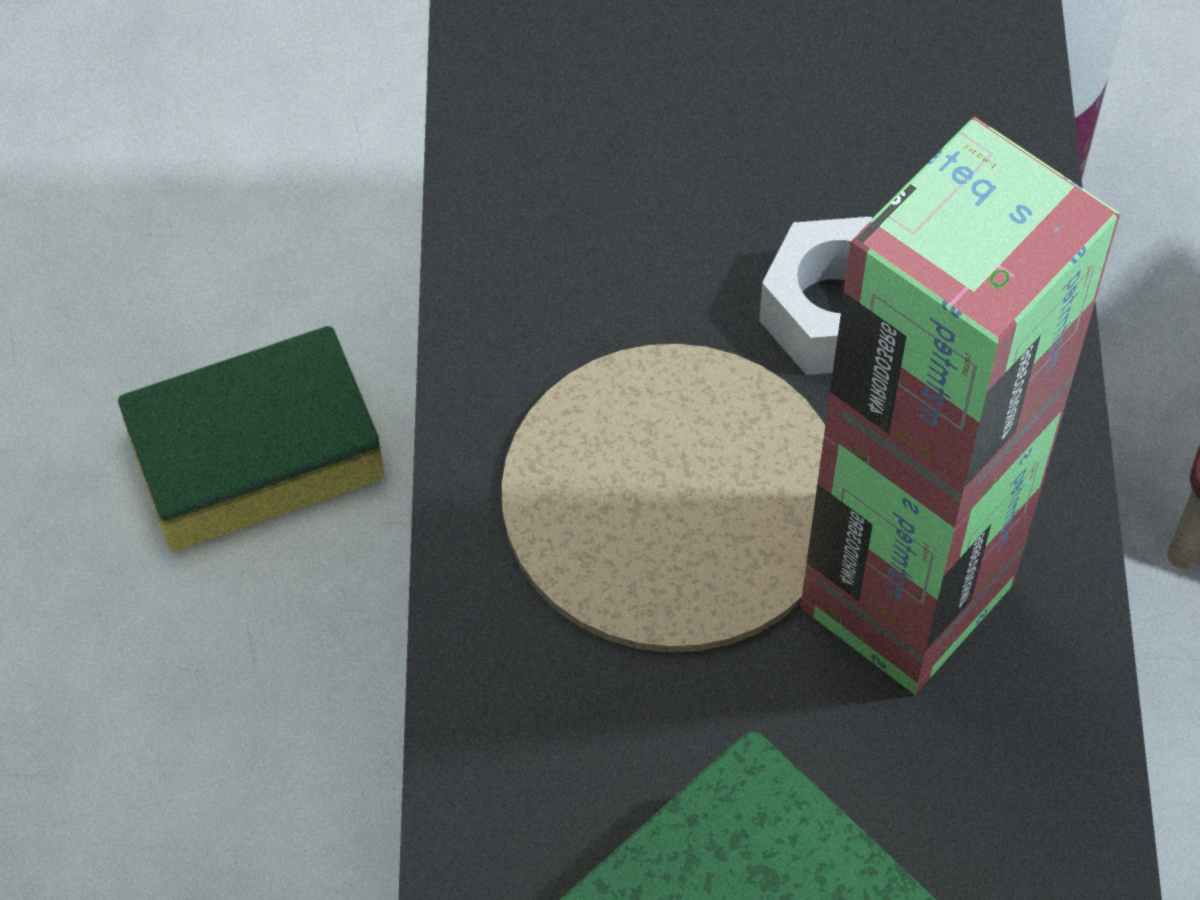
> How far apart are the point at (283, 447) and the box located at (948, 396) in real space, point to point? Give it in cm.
48.2
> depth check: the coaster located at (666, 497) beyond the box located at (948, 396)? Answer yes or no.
Yes
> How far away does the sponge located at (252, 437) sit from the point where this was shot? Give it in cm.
103.3
